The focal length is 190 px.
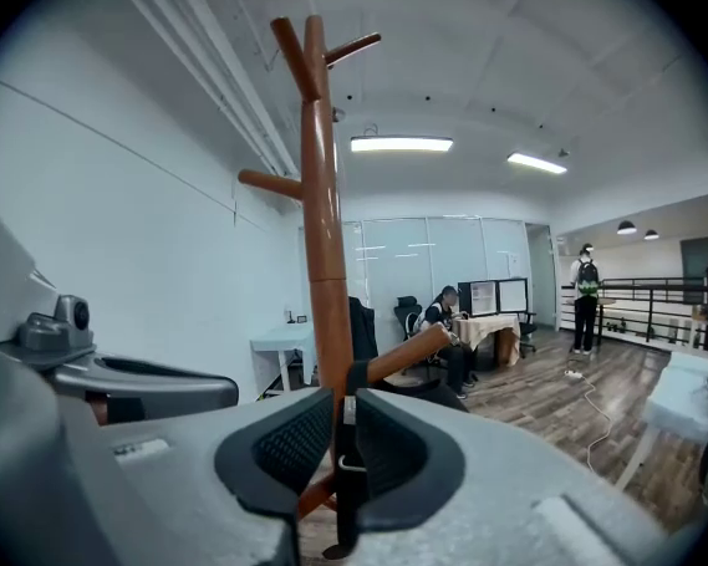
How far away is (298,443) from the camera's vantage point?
0.077 m

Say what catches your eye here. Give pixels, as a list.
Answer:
- black strap [341,511]

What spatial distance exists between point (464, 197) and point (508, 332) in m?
2.430

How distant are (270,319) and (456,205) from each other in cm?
354.8

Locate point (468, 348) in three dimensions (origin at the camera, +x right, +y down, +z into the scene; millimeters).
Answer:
(1398, 784, 2027)

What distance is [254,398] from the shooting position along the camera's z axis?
5.454 ft

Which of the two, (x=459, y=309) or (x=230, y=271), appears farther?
(x=459, y=309)

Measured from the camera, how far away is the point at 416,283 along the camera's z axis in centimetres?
302.2

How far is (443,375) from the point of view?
7.340 feet

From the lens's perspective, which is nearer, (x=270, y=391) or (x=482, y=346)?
(x=270, y=391)

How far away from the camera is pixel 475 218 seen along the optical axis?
120.24 inches

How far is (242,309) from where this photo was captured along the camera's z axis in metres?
1.735

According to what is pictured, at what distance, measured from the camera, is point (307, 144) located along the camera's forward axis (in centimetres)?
14.2

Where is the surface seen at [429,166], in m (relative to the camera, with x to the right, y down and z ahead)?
(1.417, -2.180, 3.109)

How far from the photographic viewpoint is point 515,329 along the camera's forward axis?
6.417 ft

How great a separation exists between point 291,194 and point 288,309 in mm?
2947

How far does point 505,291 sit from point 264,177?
2889mm

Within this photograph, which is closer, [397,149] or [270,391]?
[270,391]
